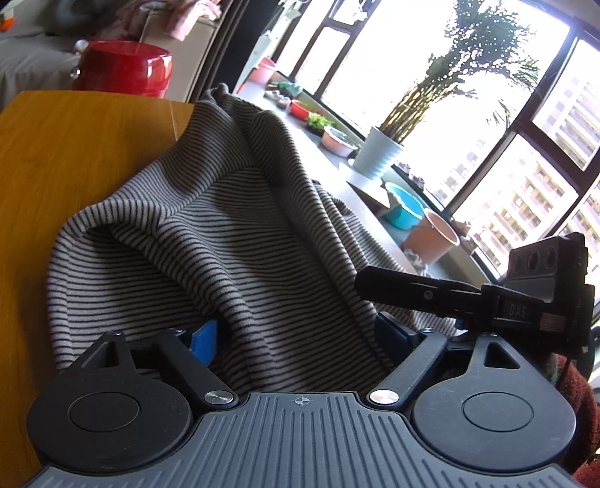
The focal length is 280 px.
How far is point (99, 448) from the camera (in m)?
0.035
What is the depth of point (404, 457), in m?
0.040
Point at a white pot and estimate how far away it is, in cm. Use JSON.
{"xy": [380, 151], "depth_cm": 182.3}
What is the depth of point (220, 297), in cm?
13.5
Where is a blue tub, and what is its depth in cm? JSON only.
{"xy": [407, 214], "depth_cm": 167.7}
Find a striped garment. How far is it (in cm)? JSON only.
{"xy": [224, 226], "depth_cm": 19.0}
